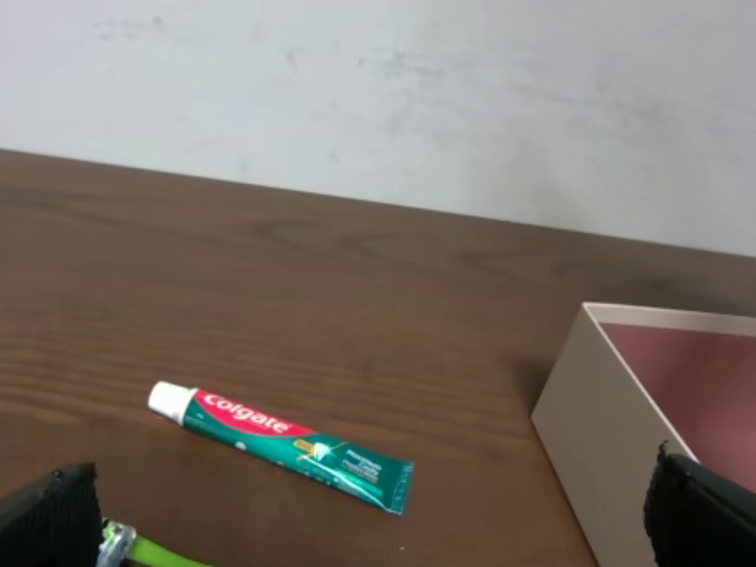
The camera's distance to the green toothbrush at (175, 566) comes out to 24 centimetres.
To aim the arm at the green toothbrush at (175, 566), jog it 8 centimetres to the left and 14 centimetres down.
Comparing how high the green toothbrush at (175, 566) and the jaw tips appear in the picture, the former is lower.
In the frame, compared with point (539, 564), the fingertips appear higher.
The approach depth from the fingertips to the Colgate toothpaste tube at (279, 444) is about 16 centimetres.
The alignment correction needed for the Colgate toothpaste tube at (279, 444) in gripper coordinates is 4 centimetres to the left and 13 centimetres down.
